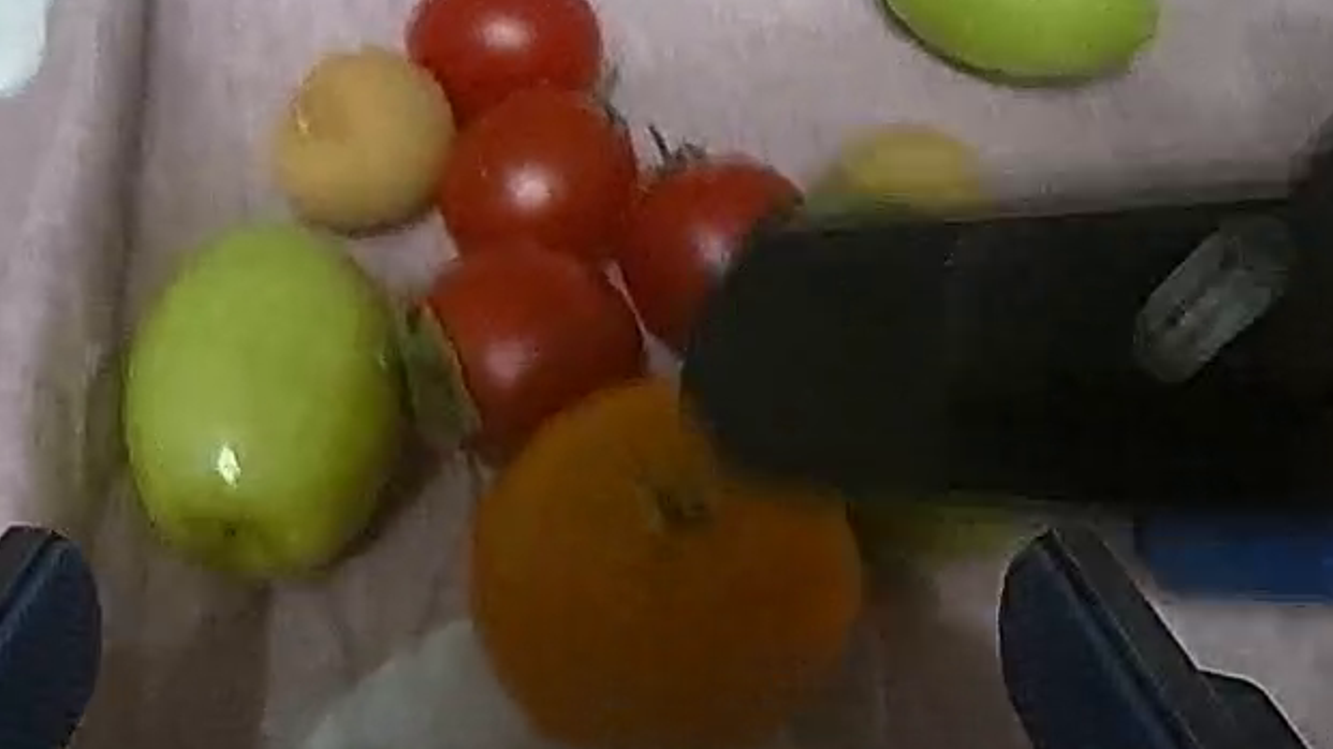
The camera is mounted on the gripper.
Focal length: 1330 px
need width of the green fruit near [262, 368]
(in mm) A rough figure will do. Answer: Probably around 32 millimetres.
